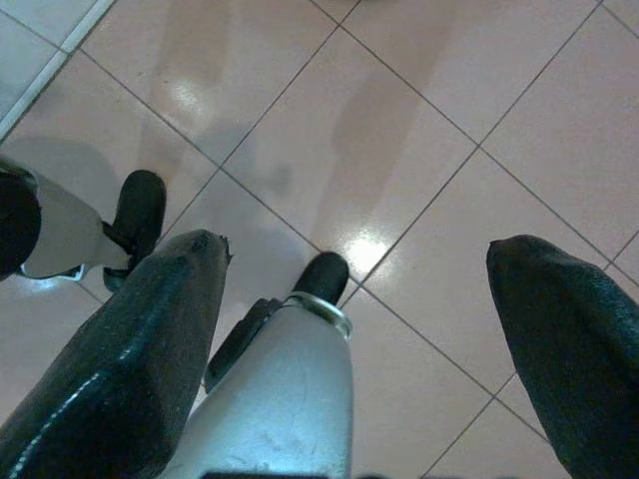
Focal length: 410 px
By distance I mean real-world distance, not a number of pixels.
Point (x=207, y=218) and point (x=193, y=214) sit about 23 mm from each other.
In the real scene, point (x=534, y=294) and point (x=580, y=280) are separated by 10 mm, point to point.
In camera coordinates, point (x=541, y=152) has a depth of 638 mm.
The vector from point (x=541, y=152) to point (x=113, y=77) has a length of 673 mm.
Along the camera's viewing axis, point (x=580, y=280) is 71 mm out.
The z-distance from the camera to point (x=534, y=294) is 79 mm.
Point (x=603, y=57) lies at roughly 634 mm from the camera.
